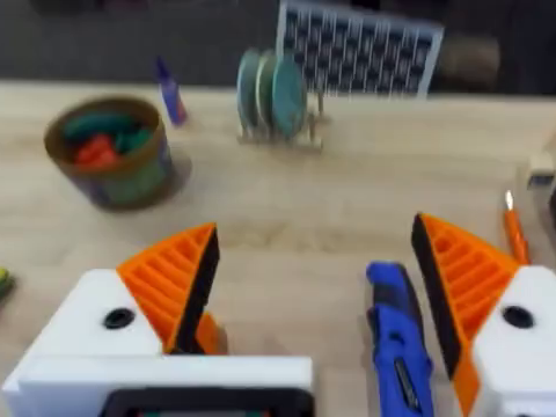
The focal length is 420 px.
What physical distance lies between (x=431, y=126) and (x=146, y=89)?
477mm

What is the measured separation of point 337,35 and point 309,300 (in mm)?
371

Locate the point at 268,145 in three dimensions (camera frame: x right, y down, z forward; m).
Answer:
(-0.014, -0.094, 0.632)

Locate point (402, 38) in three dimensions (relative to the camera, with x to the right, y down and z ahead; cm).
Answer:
(17.9, -24.5, 59.7)

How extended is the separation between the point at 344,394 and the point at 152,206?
0.338 metres

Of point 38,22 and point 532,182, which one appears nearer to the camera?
point 532,182

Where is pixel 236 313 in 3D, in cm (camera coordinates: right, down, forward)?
(-4.5, 11.5, 47.1)

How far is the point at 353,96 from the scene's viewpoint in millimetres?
686

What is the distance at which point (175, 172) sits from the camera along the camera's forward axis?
0.613 m

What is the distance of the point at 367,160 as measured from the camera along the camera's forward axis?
60.1cm

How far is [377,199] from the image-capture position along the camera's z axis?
556 mm

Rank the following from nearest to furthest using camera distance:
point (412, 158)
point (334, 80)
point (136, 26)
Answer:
1. point (412, 158)
2. point (334, 80)
3. point (136, 26)

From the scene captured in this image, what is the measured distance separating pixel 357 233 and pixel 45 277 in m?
0.375

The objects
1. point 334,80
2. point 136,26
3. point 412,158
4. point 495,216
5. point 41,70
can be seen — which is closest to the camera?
point 495,216

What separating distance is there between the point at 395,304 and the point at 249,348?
0.158 metres

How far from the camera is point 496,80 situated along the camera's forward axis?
1885 millimetres

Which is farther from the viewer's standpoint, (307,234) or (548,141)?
(548,141)

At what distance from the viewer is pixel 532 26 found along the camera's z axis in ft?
7.046

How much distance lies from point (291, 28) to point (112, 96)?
26.0 cm

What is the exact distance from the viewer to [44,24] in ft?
9.188

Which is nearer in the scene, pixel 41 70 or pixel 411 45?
pixel 411 45

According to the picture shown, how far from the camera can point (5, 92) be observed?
757 millimetres

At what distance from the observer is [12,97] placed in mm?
746
